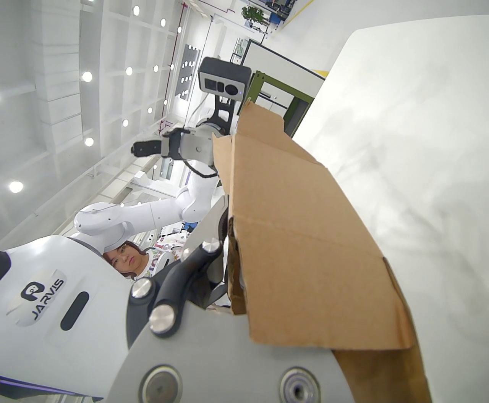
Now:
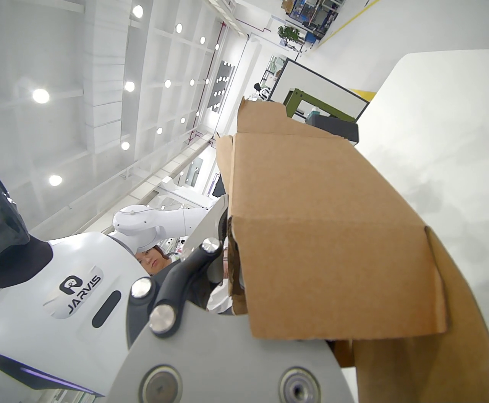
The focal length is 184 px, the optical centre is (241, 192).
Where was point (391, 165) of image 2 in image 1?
[343, 141]
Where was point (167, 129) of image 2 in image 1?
[134, 121]
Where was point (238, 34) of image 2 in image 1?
[201, 15]
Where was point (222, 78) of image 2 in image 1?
[188, 63]
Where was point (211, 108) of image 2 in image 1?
[179, 96]
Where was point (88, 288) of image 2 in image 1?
[51, 292]
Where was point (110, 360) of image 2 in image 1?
[85, 360]
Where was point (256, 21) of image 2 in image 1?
[219, 2]
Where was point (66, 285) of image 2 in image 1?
[28, 292]
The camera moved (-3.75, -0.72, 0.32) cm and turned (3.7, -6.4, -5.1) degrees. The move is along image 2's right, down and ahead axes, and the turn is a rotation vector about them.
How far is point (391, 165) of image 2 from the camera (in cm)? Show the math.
In image 1: (343, 141)
Lens distortion: too large to triangulate
Estimated depth ≈ 33.9 cm
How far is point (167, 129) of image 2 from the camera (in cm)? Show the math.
In image 1: (134, 121)
Lens distortion: small
Corrected for the turn = (134, 121) rotated by (-3.7, 6.4, 5.1) degrees = (168, 130)
Parallax in x = 168 − 167 = 1 px, too small to triangulate
Estimated depth ≈ 623.9 cm
